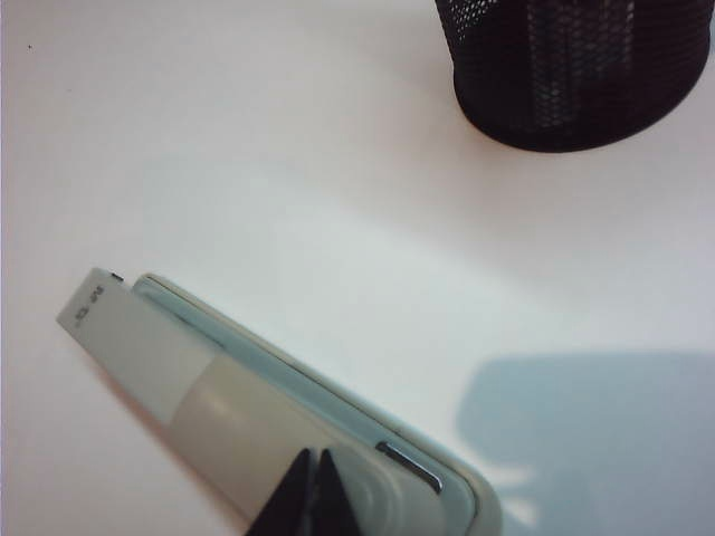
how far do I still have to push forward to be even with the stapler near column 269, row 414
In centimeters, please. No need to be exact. 2
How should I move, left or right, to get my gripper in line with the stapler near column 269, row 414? left
